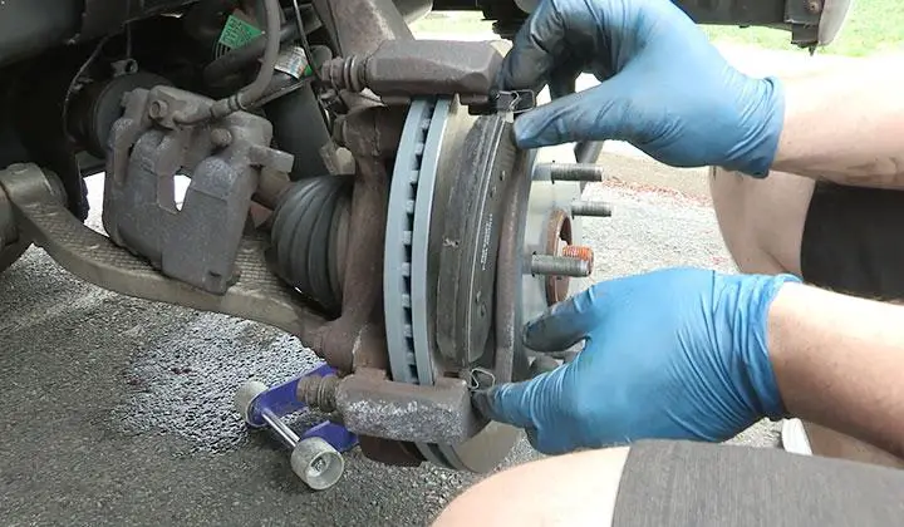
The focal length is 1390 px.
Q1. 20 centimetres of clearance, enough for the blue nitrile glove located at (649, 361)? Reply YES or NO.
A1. YES

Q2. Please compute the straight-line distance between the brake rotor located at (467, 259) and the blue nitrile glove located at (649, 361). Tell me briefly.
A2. I'd say 15.2 centimetres.

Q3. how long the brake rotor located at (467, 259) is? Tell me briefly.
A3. Approximately 27.2 centimetres.

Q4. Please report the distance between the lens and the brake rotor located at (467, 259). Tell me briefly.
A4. Roughly 102.2 centimetres from the viewpoint.

